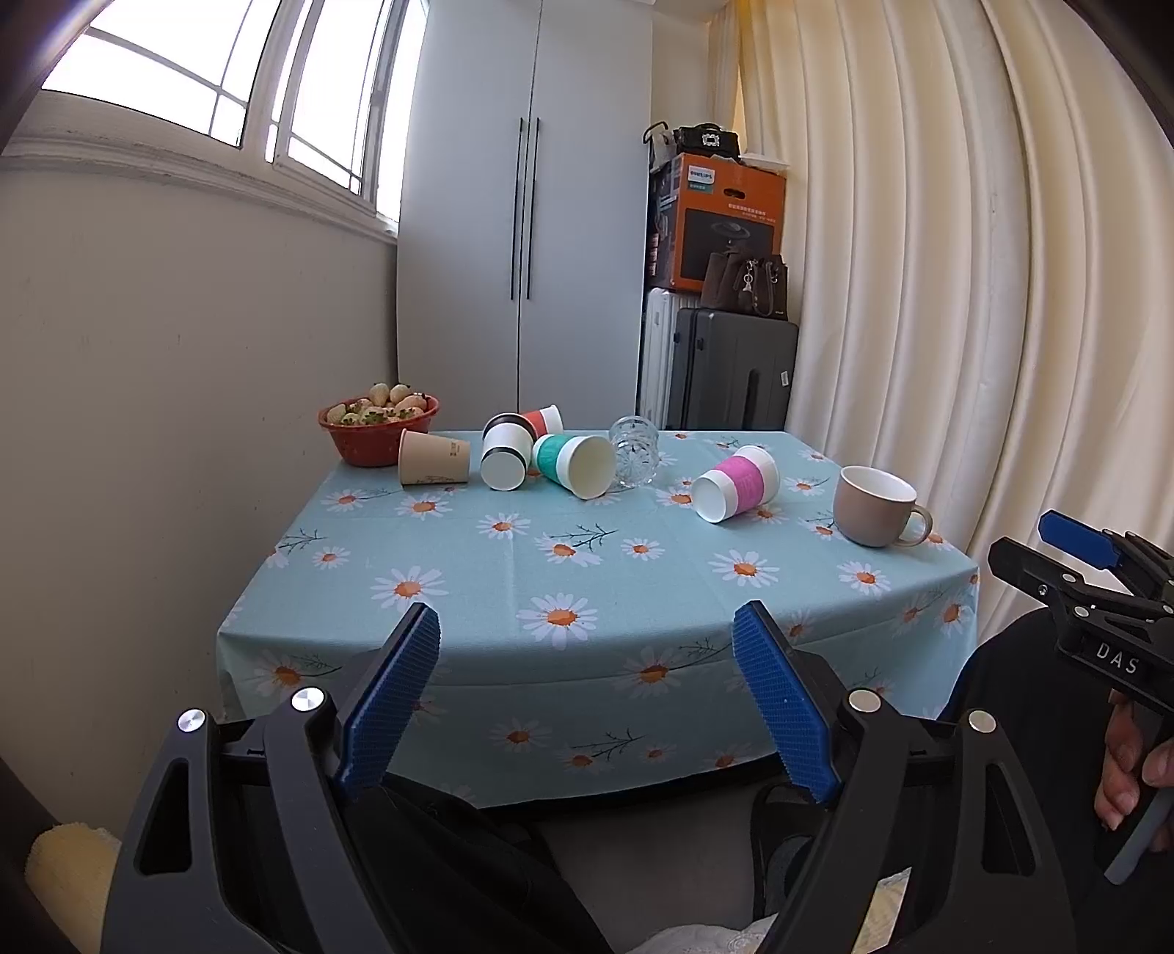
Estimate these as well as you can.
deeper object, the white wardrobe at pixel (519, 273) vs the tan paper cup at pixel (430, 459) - the white wardrobe
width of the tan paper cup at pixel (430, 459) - 59mm
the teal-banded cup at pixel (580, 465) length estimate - 93mm
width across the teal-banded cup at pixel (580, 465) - 65mm
